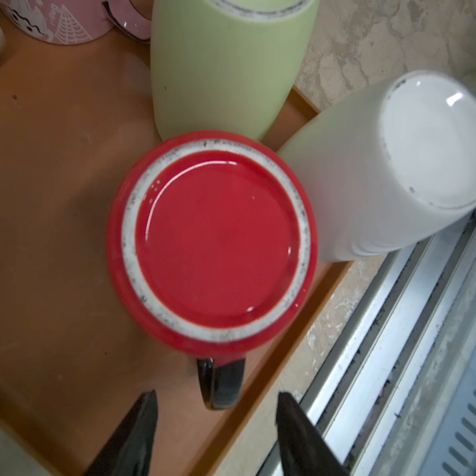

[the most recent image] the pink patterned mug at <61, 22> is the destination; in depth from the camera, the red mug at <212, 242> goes farther
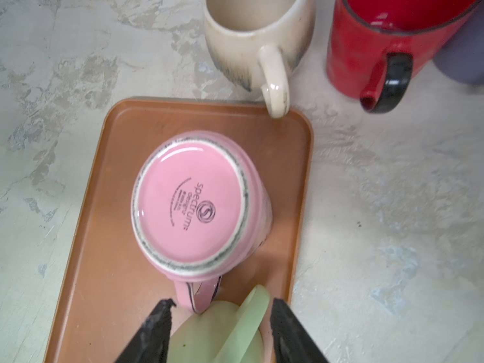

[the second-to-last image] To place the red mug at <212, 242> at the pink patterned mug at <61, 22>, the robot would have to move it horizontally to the left in the image.
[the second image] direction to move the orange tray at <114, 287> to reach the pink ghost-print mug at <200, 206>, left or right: right
